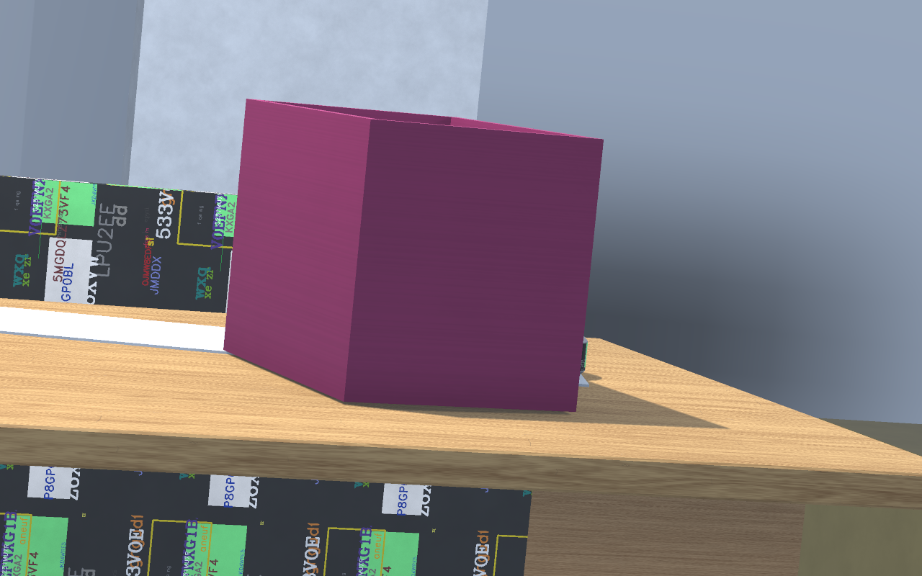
What distance is the point at (x=909, y=574) from the camera at?
Answer:
From the viewpoint of this photo, the point at (x=909, y=574) is 3.63m away.
Please compute the straight-line distance between the point at (x=601, y=341) and the point at (x=84, y=389).
Answer:
The point at (x=601, y=341) and the point at (x=84, y=389) sit about 0.88m from each other.
Is the gap between the camera and the point at (x=414, y=220) smaller than 1.1m? Answer yes or no.
Answer:
No
hey which is further back, the point at (x=399, y=236) or the point at (x=601, y=341)
Answer:
Between the point at (x=399, y=236) and the point at (x=601, y=341), the more distant from the lens is the point at (x=601, y=341).
Which object has the greater depth, the point at (x=328, y=165) or the point at (x=424, y=108)?
Answer:
Between the point at (x=328, y=165) and the point at (x=424, y=108), the object deeper in the scene is the point at (x=424, y=108).
Depth reading at the point at (x=84, y=389)?
Answer:
The point at (x=84, y=389) is at a depth of 2.12m.
